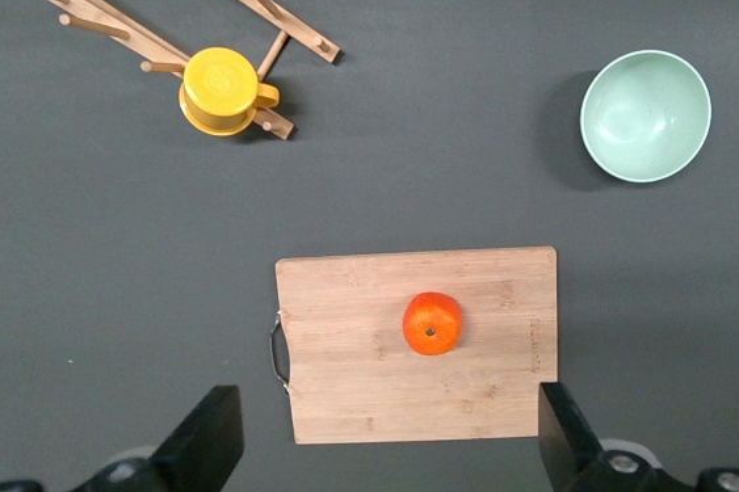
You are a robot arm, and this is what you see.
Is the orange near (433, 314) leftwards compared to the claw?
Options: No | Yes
No
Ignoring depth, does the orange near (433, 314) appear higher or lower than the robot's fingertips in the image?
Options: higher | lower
higher
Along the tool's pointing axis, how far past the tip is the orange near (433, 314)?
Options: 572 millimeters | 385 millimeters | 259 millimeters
385 millimeters
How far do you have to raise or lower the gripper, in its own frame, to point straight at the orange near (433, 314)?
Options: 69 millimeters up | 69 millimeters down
69 millimeters down
